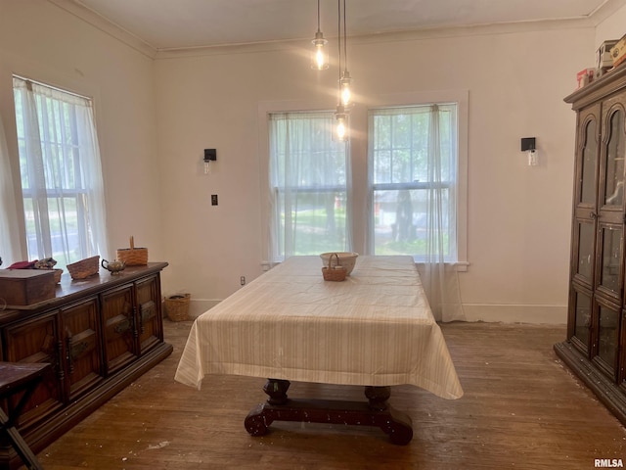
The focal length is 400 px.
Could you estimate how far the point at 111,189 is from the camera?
3.60m

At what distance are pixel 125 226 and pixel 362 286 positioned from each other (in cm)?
254

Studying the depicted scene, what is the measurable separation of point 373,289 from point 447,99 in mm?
2466

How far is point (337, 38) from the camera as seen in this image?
155 inches

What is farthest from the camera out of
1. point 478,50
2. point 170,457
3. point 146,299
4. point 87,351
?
point 478,50

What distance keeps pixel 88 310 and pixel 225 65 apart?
2.82 m

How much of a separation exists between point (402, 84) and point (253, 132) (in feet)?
5.09

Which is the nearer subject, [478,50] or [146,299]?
[146,299]

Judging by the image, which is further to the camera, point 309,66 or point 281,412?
point 309,66

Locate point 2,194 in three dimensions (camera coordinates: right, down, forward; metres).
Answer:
(-1.93, -0.25, 2.51)

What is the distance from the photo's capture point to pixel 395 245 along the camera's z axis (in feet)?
13.4

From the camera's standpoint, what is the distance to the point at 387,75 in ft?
12.9

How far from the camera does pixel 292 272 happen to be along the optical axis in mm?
2754

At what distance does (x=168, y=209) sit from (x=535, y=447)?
3839mm

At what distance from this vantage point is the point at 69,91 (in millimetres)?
3113

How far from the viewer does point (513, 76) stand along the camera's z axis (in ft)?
12.4

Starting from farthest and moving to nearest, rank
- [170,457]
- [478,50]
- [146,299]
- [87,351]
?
[478,50] > [146,299] > [87,351] > [170,457]

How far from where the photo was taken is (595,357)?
267 cm

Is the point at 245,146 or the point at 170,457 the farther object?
the point at 245,146

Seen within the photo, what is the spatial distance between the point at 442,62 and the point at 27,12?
3.36m

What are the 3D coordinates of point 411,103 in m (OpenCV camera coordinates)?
(0.94, -1.26, 3.89)

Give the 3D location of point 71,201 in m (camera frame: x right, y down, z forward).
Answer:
(-1.88, -0.26, 3.15)

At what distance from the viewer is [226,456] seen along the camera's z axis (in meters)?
2.02
